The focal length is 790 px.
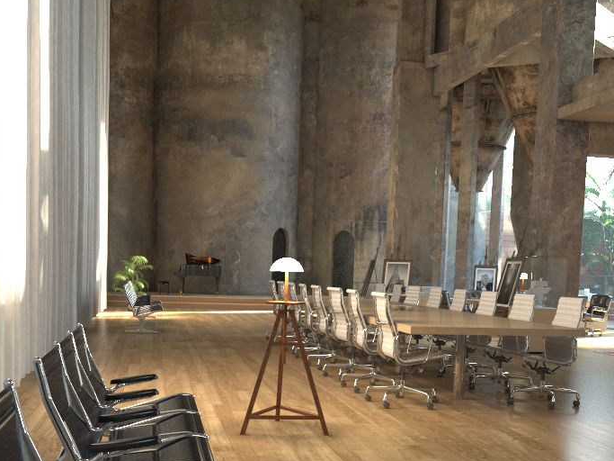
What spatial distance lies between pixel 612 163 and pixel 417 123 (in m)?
7.64

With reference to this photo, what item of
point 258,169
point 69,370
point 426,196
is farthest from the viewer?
point 258,169

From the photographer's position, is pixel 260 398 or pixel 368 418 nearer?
pixel 368 418

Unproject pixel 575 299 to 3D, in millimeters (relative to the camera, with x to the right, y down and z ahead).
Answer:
(2536, 651, 7468)

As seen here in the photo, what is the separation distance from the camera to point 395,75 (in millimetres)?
20819

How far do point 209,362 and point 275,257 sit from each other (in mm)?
17125

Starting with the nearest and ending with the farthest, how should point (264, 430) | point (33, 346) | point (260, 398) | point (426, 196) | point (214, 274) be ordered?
point (264, 430) < point (260, 398) < point (33, 346) < point (426, 196) < point (214, 274)

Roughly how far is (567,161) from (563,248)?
146 centimetres

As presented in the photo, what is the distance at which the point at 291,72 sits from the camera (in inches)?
1081

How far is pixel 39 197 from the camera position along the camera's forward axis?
8238 mm

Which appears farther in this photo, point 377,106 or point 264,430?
point 377,106

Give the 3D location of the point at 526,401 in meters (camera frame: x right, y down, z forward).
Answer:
(2.14, 1.65, 7.57)

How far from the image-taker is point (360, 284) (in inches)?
1062

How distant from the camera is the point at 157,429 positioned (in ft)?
12.7

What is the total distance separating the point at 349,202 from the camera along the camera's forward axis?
89.6ft

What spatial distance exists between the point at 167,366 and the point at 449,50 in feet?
43.4

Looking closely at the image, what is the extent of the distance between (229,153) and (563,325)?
19455 millimetres

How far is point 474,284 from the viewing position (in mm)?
23384

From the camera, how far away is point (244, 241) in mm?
26059

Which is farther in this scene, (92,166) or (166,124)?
(166,124)

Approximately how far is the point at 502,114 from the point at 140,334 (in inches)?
510

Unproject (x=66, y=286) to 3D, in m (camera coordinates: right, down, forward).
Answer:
(-3.41, 0.79, 11.14)

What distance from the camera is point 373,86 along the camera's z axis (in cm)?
2729
